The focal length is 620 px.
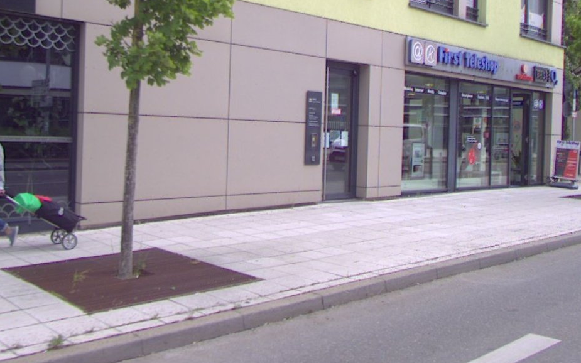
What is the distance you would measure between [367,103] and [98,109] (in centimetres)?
634

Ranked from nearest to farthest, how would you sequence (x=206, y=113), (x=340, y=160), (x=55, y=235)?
(x=55, y=235) → (x=206, y=113) → (x=340, y=160)

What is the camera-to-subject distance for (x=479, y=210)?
41.3ft

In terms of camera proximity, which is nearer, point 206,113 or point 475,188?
point 206,113

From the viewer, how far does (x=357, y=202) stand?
12.7 m

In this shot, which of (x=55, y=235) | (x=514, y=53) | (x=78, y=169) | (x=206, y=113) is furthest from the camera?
(x=514, y=53)

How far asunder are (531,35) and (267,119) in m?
10.6

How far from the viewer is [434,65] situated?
14753 millimetres

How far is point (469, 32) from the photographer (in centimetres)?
1585

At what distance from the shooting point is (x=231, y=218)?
10104 mm

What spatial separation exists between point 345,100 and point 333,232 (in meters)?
5.84

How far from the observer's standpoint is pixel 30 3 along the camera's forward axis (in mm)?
7712

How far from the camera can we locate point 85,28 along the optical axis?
841 centimetres

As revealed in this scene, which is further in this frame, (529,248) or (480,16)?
(480,16)

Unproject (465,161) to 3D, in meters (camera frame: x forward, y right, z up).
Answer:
(17.62, 4.71, 0.55)

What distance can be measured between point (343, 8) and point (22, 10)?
6650mm

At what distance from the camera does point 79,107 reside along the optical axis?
859cm

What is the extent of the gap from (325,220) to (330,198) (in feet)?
8.36

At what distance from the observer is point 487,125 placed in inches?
703

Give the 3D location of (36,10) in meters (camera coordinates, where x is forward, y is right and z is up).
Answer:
(7.90, -3.39, 2.20)

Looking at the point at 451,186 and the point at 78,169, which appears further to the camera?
the point at 451,186

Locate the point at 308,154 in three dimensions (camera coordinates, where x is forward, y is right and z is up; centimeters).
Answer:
(1189, 31, 50)

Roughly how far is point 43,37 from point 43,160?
84.1 inches
